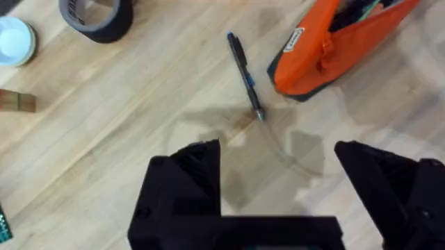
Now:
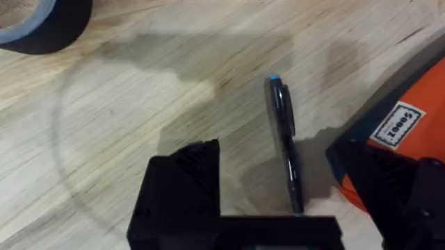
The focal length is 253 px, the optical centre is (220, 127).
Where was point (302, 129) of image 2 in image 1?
[251, 62]
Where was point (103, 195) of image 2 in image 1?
[145, 112]
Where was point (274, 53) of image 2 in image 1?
[228, 21]
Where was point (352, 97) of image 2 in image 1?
[279, 38]
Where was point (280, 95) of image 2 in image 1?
[234, 42]
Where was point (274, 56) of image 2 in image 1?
[228, 23]
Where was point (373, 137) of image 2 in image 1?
[284, 50]
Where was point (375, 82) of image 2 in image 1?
[291, 28]
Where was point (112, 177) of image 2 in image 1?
[148, 101]
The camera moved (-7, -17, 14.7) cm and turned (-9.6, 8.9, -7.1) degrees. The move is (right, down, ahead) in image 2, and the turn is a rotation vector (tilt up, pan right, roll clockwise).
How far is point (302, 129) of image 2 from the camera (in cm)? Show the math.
In image 1: (251, 62)
Lens distortion: small
With the camera's turn undone = (251, 62) rotated by (9.6, -8.9, 7.1) degrees = (223, 17)
Disparity in y = 17 − 129 = -112 px
Pixels from centre = 17 − 127 = -110 px
Depth = (focal length × move down − pixels from centre × move ahead) ÷ disparity = (253 × (-17) − (-110) × 14.7) ÷ (-112) = (-4301 − (-1617)) ÷ (-112) = -2684 ÷ (-112) = 24.0 cm
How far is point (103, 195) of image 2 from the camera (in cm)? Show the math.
In image 1: (145, 112)
Lens distortion: small
With the camera's turn undone = (145, 112) rotated by (9.6, -8.9, 7.1) degrees = (102, 54)
Disparity in y = 54 − 195 = -141 px
Pixels from centre = 54 − 127 = -73 px
Depth = (focal length × move down − pixels from centre × move ahead) ÷ disparity = (253 × (-17) − (-73) × 14.7) ÷ (-141) = (-4301 − (-1073.1)) ÷ (-141) = -3227.9 ÷ (-141) = 22.9 cm
